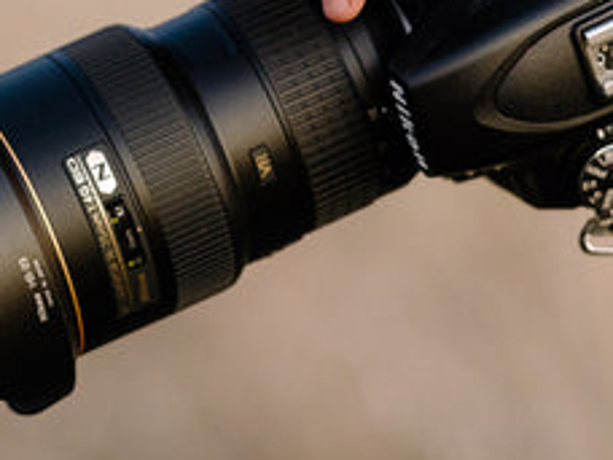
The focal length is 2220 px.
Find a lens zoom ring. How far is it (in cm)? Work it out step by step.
Position in the image: (165, 160)
Endpoints: (106, 30), (221, 289)
Apparent span = √((221 − 106)² + (289 − 30)²) = 283 px
Real span ≈ 8.2 cm
Distance from the camera = focal length × real span ÷ apparent span = 2220 × 8.2 ÷ 283 = 64.3 cm
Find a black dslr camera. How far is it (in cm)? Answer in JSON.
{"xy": [270, 103], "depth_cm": 65.2}
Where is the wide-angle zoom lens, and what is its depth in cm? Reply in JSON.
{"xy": [114, 176], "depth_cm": 63.6}
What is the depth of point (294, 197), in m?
0.66
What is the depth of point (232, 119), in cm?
65.2
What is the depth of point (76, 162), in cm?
63.0
